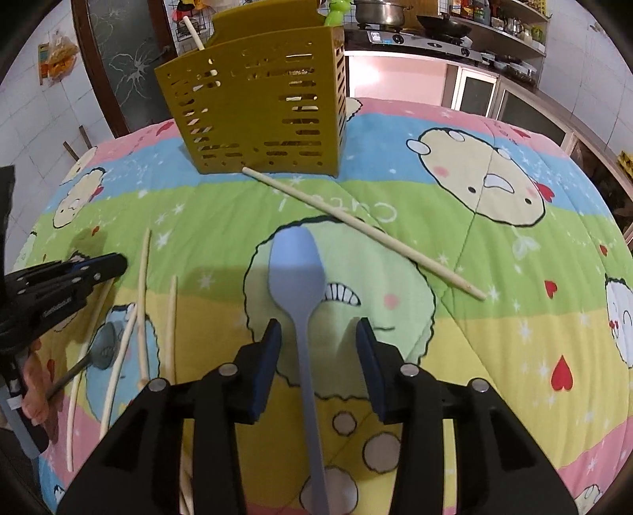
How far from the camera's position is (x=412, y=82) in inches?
34.60

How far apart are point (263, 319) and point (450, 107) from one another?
4.554ft

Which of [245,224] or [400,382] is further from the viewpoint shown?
[245,224]

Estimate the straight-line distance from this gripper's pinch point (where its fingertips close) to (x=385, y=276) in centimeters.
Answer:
4.9

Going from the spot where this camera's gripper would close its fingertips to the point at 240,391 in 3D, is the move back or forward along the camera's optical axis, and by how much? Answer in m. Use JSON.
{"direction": "back", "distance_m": 0.060}

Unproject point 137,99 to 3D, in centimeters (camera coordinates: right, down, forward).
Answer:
(-113.9, -101.6, 96.2)

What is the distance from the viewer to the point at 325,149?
0.604 ft

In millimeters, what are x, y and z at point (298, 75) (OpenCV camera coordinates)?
(-13, -127, 132)

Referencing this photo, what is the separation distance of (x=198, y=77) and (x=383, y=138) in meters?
0.18

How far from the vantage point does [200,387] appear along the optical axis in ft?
0.21

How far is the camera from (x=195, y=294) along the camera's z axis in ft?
0.47

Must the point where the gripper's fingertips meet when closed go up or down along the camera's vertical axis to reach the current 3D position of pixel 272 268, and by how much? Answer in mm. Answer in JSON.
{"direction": "up", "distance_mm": 31}

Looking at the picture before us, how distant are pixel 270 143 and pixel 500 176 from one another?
8.70 inches

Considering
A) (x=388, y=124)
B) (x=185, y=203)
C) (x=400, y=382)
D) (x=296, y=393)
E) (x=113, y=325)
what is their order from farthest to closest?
(x=388, y=124)
(x=185, y=203)
(x=113, y=325)
(x=296, y=393)
(x=400, y=382)

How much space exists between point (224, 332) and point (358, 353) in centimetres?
7.6

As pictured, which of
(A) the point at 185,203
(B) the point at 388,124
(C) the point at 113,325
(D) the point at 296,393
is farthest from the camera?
(B) the point at 388,124

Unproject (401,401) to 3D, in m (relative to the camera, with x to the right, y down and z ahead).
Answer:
(0.027, 0.045, 0.065)

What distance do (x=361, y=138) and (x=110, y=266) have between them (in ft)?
0.86

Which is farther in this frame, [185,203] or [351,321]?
[185,203]

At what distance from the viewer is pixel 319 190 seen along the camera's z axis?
188 millimetres

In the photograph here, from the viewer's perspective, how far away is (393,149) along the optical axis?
0.21 m

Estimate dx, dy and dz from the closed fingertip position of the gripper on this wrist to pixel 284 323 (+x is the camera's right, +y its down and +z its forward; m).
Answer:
(-0.019, -0.002, 0.001)

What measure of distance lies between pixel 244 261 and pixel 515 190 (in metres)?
0.25

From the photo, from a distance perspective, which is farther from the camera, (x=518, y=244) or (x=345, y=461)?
(x=518, y=244)

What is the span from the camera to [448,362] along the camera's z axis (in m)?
0.11

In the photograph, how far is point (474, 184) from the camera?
0.18 m

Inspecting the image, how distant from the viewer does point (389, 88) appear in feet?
2.96
